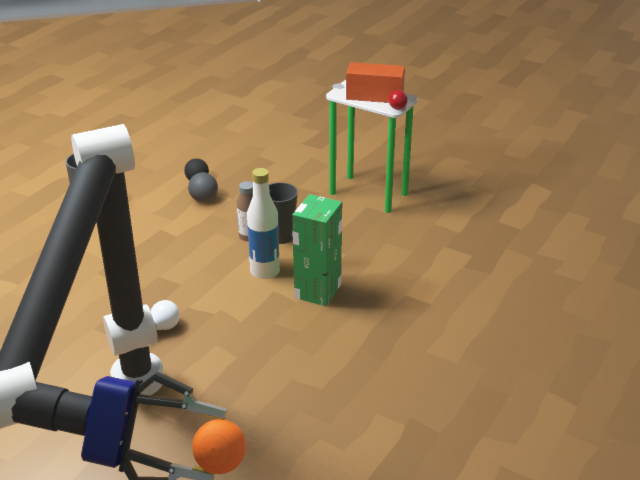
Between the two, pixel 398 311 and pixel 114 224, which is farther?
pixel 398 311

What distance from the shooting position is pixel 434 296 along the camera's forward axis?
177.1 cm

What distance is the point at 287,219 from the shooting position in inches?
73.93

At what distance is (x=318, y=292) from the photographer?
5.687 feet

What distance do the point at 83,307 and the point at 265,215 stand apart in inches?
15.47

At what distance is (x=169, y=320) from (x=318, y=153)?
2.376 feet

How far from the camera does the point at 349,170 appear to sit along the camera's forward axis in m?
2.117

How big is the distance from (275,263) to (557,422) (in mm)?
627

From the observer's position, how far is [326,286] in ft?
5.639

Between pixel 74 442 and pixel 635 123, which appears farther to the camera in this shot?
pixel 635 123

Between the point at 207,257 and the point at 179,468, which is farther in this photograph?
the point at 207,257

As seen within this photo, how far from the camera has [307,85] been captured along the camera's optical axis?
2541 millimetres

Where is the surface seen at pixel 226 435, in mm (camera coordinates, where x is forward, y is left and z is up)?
(1023, 105, -220)

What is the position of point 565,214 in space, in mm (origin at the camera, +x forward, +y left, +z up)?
(2005, -542, 56)

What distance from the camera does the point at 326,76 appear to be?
258.8 centimetres

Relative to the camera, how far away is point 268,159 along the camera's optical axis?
2.206 metres

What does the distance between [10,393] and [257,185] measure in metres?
0.757
